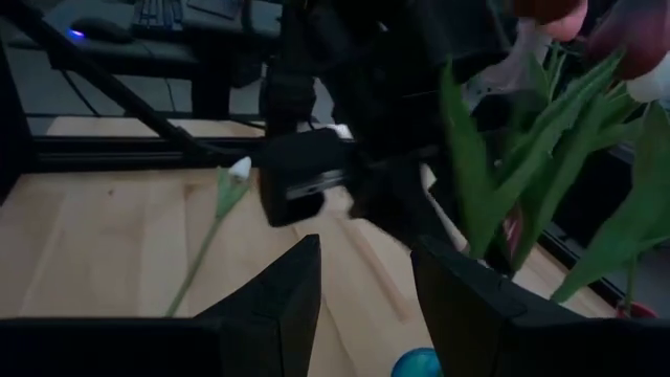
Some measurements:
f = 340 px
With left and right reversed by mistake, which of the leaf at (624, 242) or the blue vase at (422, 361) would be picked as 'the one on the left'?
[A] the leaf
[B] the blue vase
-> A
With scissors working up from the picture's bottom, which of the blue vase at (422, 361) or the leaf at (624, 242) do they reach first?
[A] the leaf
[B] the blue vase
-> B
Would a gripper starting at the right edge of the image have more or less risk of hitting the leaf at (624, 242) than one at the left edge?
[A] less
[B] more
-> B
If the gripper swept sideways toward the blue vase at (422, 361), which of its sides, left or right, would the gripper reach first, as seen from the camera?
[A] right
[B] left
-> B
